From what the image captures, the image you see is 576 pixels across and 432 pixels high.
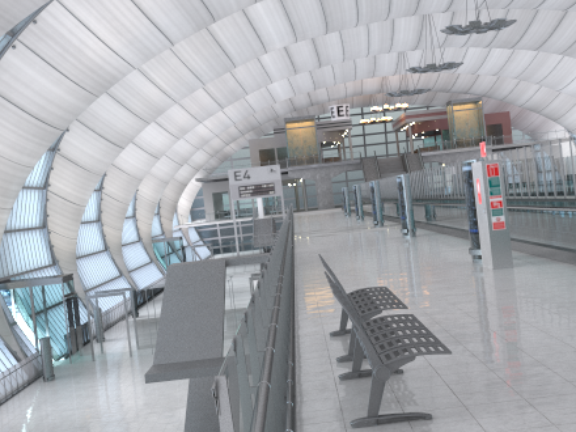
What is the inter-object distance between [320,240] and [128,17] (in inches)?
531

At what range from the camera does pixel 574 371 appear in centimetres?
879

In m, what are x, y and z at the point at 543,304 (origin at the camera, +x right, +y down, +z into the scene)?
(2.97, 1.02, 13.40)

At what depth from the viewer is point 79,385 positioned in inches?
1849

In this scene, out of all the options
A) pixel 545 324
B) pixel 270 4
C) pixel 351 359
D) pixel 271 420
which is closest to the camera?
pixel 271 420

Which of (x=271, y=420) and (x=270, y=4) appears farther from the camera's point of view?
(x=270, y=4)

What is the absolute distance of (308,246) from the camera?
36013 millimetres

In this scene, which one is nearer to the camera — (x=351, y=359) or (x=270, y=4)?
(x=351, y=359)

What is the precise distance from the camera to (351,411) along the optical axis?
8.20 metres

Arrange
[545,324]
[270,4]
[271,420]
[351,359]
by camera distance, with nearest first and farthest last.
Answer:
[271,420] < [351,359] < [545,324] < [270,4]

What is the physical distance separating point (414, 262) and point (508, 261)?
4135 mm

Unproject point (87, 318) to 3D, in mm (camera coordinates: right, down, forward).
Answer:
(-9339, 4778, 54500)

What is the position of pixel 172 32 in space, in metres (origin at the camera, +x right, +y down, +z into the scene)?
(-4.95, -7.89, 49.82)

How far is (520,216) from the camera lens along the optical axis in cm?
2293

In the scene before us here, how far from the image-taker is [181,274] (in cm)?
3288

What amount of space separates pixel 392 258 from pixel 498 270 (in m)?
6.45

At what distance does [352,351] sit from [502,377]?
2.07 metres

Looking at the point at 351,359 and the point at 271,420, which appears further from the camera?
the point at 351,359

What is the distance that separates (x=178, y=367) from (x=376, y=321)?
1788 cm

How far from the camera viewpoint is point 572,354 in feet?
31.5

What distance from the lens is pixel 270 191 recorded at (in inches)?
1373

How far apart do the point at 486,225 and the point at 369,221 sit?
121ft

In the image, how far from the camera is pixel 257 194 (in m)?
34.9
